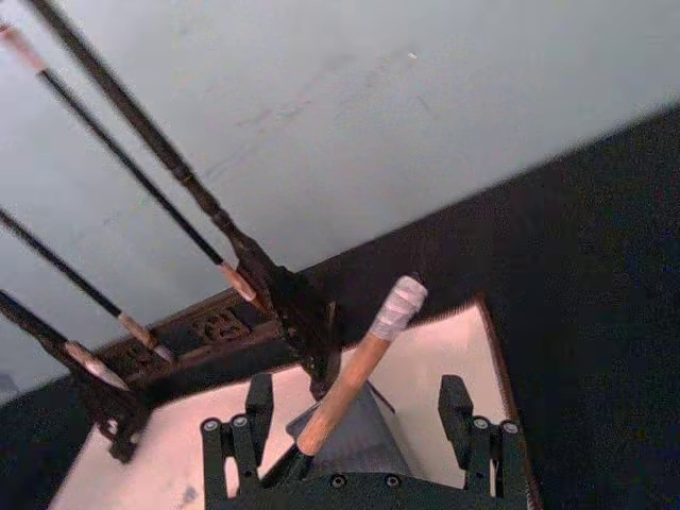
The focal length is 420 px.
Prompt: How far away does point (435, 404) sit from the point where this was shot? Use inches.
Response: The depth is 11.1 in.

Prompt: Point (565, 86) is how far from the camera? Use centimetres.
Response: The camera is 37.2 cm from point (565, 86).

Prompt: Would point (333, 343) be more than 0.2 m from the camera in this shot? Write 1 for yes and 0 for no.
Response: 1

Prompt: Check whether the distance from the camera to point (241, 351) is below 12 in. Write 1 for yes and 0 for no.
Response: 0

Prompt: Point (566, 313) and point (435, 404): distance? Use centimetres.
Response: 10.8 cm

